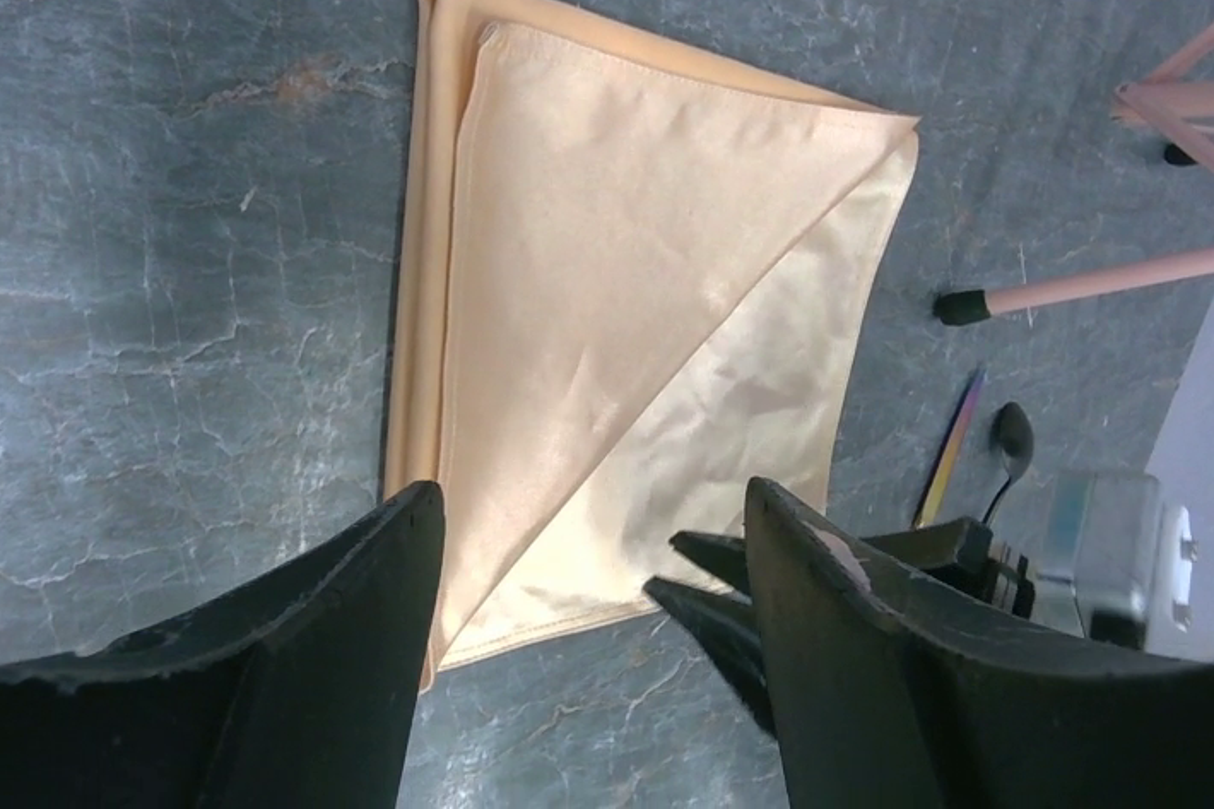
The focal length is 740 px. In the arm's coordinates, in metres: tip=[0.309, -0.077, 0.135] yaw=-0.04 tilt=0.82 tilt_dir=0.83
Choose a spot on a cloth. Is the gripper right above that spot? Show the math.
Cloth: pixel (655, 192)
Where the gripper would land: (379, 368)
Error right in the image ≈ 0.116 m
Error up in the image ≈ 0.056 m
Image right, in the arm's axes = (cos(yaw), sin(yaw)) = (cos(-0.04), sin(-0.04)) = (0.999, -0.040)
Image up, in the arm's axes = (-sin(yaw), cos(yaw)) = (0.040, 0.999)
Move = error right × image right + error up × image up = 0.116 × (0.999, -0.040) + 0.056 × (0.040, 0.999) = (0.118, 0.051) m
New position = tip + move = (0.309, -0.077) + (0.118, 0.051) = (0.427, -0.026) m
Distance to move = √(0.118² + 0.051²) = 0.129 m
Lined up (within 0.02 m)? 0.129 ≥ 0.02, so no
